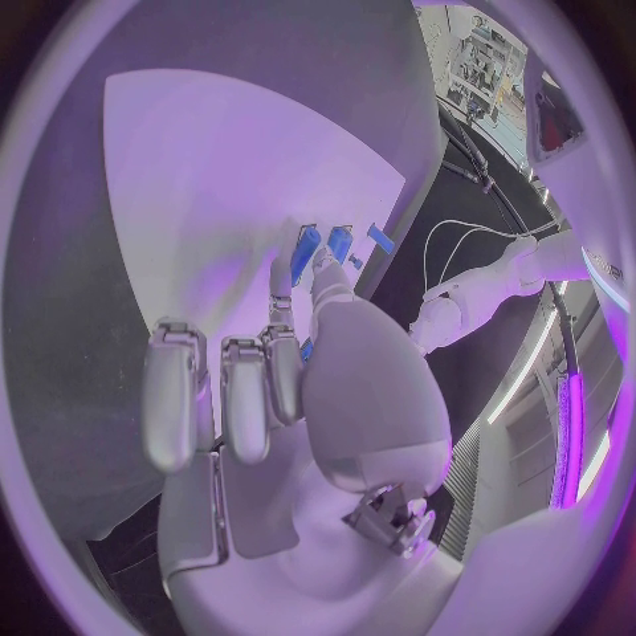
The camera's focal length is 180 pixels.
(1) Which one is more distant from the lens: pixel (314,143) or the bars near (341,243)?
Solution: The bars near (341,243).
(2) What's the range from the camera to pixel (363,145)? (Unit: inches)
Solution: Approx. 5.4 inches.
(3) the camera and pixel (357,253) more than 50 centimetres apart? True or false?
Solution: False.
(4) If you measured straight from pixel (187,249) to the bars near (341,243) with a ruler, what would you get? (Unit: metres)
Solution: Approx. 0.125 metres.
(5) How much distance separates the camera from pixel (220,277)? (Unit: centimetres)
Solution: Approx. 11.2 centimetres.
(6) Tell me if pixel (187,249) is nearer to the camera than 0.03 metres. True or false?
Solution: False.
